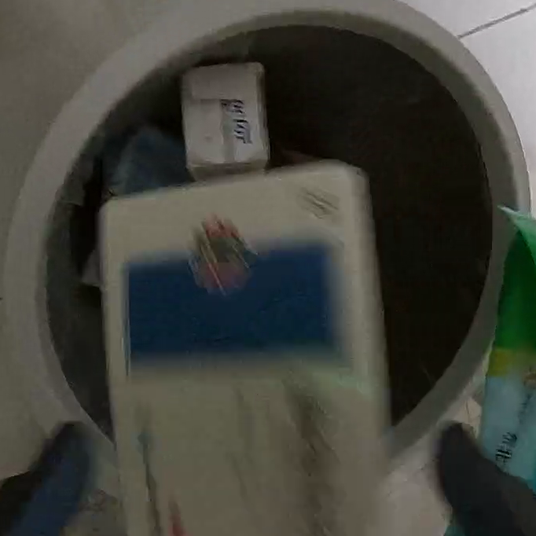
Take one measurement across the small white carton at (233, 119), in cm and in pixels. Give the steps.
Real size ≈ 3.4 cm
Opposite edges: (183, 123), (266, 118)
Size in the image = √((266 - 183)² + (123 - 118)²) = 83 px
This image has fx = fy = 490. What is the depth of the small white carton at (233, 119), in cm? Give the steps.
Distance from the camera = focal length × real size / size in the image = 490 × 3.4 / 83 = 20.1 cm
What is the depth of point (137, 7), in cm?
35.0
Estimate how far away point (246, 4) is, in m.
0.139
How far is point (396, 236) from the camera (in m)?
0.284
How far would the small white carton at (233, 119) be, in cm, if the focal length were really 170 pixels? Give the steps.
Distance from the camera = focal length × real size / size in the image = 170 × 3.4 / 83 = 7.0 cm
